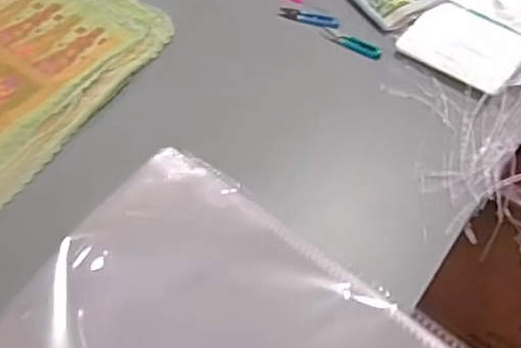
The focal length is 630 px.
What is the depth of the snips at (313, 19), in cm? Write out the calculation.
Endpoints: (279, 11), (339, 24)
Actual size ≈ 10.3 cm
Size in the image = √((339 - 279)² + (24 - 11)²) = 61 px
Depth = focal length · actual size / size in the image = 630 · 10.3 / 61 = 106.4 cm
